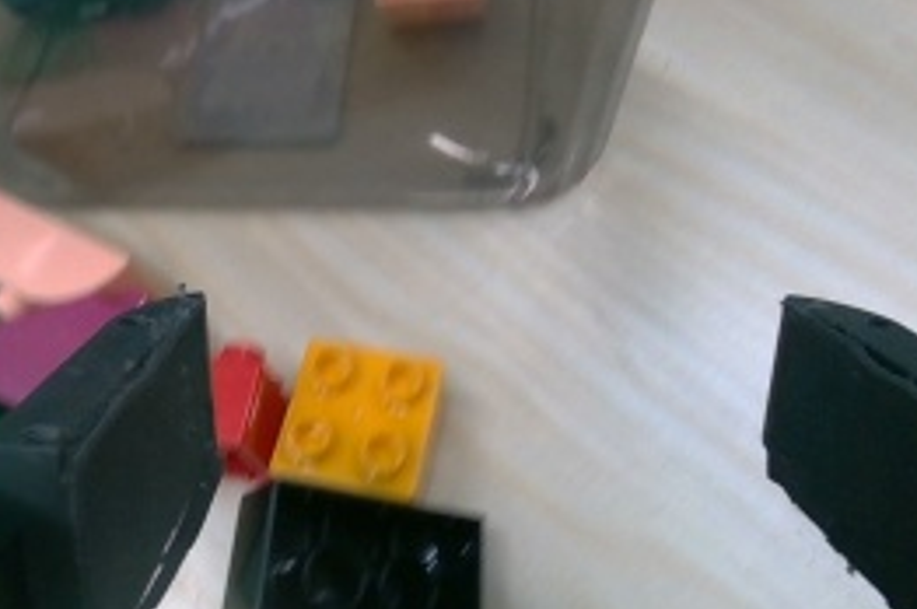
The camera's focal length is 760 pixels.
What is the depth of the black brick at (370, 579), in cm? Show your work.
Real size ~ 5.0 cm
Opposite edges: (228, 566), (479, 590)
Size in pixels = sqrt((479 - 228)**2 + (590 - 566)**2) = 252 px
Depth = focal length * real size / size in pixels = 760 * 5.0 / 252 = 15.1 cm
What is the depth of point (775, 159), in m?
0.210
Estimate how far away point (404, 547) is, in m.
0.150
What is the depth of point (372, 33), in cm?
24.3
